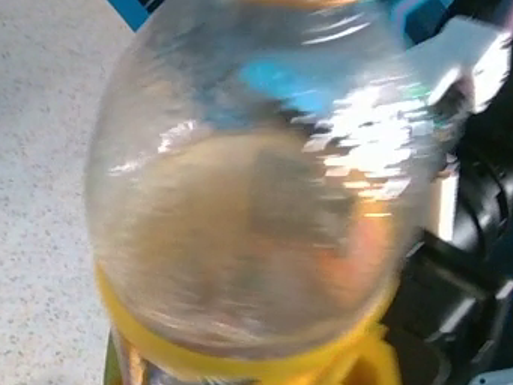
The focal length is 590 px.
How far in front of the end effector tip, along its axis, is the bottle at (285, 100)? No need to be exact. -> Approx. 0.01 m
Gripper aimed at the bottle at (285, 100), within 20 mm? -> No
